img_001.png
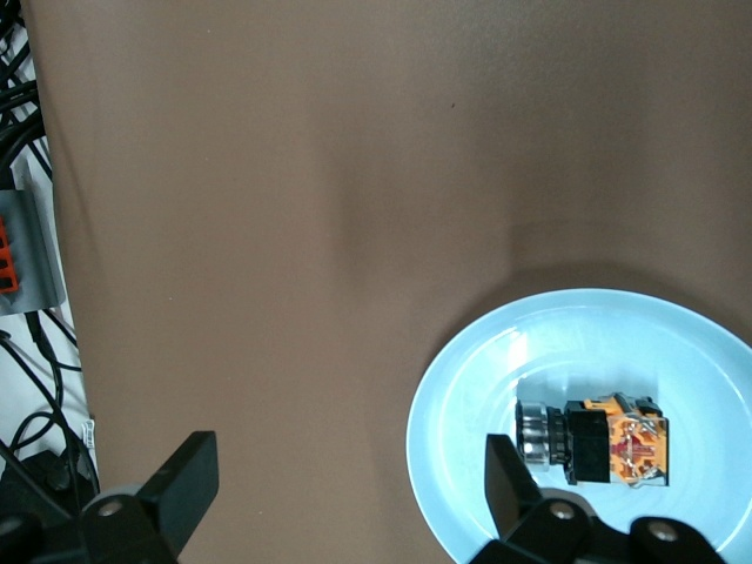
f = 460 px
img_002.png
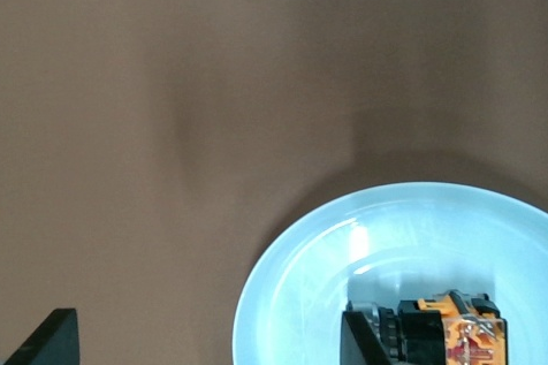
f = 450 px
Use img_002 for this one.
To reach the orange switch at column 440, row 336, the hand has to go right.
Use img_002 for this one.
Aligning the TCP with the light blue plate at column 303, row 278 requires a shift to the right.
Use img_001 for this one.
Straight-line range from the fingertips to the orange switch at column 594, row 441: 12.2 centimetres.
